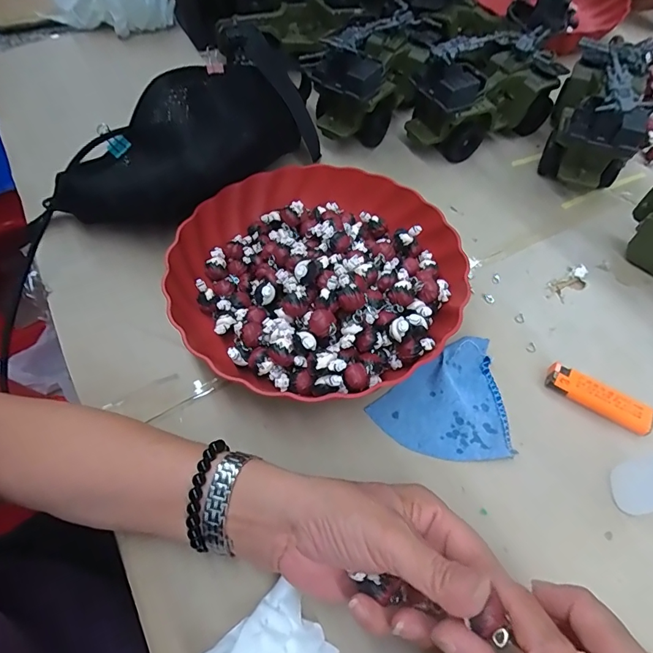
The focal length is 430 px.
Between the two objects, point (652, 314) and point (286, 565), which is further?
point (652, 314)

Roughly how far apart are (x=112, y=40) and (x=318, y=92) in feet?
1.192

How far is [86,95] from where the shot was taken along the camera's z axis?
0.695 meters

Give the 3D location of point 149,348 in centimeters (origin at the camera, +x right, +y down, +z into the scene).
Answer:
(-15.5, 1.9, 38.0)

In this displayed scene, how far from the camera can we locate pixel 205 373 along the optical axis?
354 millimetres

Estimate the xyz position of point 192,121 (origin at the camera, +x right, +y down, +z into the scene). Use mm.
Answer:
(-121, -185, 392)

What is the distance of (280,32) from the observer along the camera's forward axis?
1.788 feet

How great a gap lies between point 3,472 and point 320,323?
0.736 ft

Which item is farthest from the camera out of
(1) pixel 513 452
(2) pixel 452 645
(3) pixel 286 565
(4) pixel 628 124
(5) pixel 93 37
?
(5) pixel 93 37

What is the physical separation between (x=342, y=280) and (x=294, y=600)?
215 mm

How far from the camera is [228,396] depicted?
0.347 metres

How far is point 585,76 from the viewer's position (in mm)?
503

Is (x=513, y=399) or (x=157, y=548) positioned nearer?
(x=157, y=548)

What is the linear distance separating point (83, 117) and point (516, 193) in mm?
724

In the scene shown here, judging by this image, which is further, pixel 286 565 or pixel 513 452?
pixel 513 452

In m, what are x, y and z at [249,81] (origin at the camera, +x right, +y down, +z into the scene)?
(-0.080, -0.254, 0.451)

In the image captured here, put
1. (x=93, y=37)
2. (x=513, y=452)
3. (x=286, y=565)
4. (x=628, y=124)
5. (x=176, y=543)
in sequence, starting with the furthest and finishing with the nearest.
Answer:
(x=93, y=37)
(x=628, y=124)
(x=513, y=452)
(x=176, y=543)
(x=286, y=565)

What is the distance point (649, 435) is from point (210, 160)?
425mm

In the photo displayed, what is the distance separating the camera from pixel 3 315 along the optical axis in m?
0.932

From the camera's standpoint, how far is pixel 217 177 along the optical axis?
399mm

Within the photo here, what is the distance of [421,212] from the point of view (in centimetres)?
40.2

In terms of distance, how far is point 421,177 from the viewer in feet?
1.645

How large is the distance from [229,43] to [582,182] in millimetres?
434
